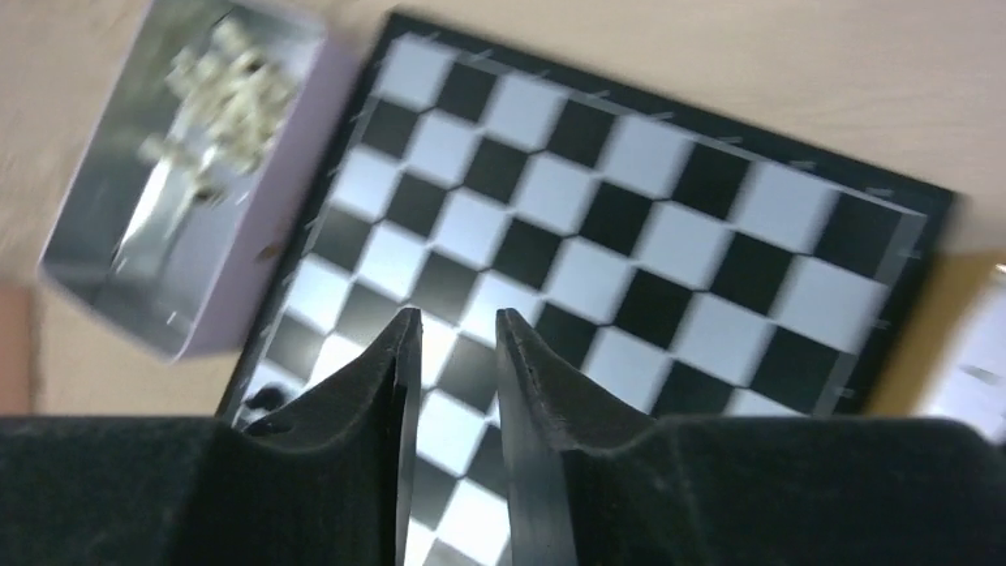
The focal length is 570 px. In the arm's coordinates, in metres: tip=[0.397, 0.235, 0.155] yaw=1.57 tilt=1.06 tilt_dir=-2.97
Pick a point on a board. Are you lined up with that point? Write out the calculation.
Board: pixel (704, 252)
Going straight down, the gripper lands at: (540, 327)
Offset right in the image ≈ 0.074 m
Offset up in the image ≈ 0.033 m
Image right, in the arm's axes = (cos(yaw), sin(yaw)) = (cos(1.57), sin(1.57)) = (0.001, 1.000)
Image up, in the arm's axes = (-sin(yaw), cos(yaw)) = (-1.000, 0.001)
Move = offset right × image right + offset up × image up = 0.074 × (0.001, 1.000) + 0.033 × (-1.000, 0.001) = (-0.033, 0.074) m
New position = tip + move = (0.397, 0.235) + (-0.033, 0.074) = (0.364, 0.309) m
Length of the move = √((-0.033)² + 0.074²) = 0.081 m
Lined up (within 0.02 m)? 0.081 ≥ 0.02, so no
